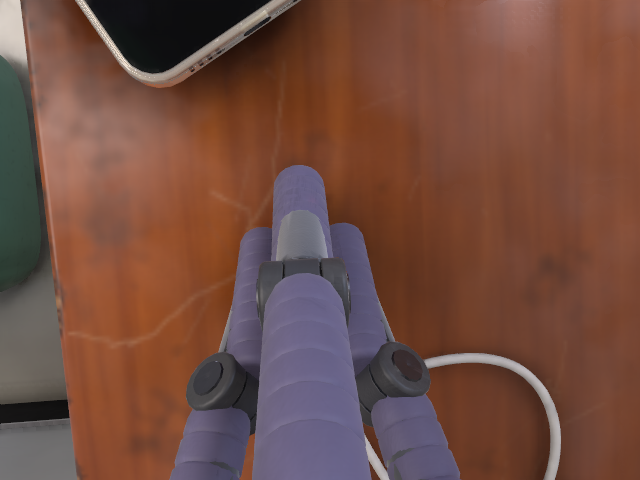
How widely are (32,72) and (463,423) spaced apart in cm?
18.4

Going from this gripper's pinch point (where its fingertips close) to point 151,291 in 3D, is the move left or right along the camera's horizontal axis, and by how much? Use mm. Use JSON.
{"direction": "left", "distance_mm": 51}

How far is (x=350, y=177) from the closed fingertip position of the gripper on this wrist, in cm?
3.7

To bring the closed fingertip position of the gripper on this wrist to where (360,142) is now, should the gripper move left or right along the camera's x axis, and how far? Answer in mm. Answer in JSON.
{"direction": "right", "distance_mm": 18}

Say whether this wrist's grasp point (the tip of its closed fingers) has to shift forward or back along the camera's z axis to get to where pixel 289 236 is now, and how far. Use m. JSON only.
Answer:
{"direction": "back", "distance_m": 0.032}

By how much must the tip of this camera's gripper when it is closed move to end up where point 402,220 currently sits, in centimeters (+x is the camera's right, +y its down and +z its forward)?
(3.2, -0.9, 2.7)

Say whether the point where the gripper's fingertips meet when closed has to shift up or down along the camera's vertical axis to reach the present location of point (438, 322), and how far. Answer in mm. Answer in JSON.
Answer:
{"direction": "down", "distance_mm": 26}

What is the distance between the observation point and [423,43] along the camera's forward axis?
0.154 m

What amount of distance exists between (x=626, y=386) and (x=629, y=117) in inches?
3.67

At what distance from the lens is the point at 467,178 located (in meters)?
0.159

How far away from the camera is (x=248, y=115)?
0.154 m

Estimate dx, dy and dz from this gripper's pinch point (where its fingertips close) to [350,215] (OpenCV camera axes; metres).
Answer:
(0.015, -0.010, 0.026)

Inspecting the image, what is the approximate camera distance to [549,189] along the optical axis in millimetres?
161

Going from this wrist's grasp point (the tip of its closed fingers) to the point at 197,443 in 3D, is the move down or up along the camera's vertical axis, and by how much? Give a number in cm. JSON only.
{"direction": "down", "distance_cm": 3.9}

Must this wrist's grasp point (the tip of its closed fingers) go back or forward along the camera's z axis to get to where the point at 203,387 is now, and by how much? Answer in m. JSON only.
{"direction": "back", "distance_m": 0.030}

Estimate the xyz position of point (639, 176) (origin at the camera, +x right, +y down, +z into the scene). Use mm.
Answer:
(108, -21, 162)

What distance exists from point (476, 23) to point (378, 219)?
70mm

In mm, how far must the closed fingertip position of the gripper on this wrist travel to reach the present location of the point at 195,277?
46

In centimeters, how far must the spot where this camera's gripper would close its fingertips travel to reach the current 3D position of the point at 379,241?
3.7

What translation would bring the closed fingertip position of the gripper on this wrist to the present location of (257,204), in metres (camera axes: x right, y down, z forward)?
(-0.016, -0.014, 0.024)
